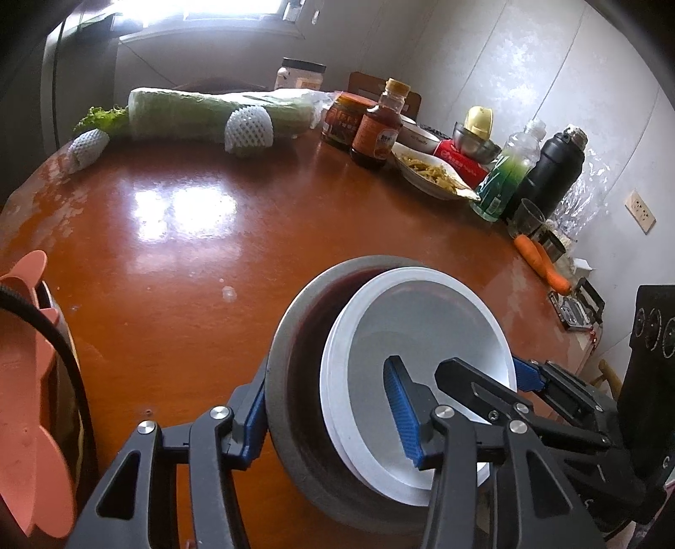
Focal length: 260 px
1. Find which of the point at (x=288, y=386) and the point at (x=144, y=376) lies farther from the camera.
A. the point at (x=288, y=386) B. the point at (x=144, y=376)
B. the point at (x=144, y=376)
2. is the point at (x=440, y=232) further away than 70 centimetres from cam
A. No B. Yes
A. No
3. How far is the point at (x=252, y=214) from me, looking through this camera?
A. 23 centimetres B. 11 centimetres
A. 23 centimetres
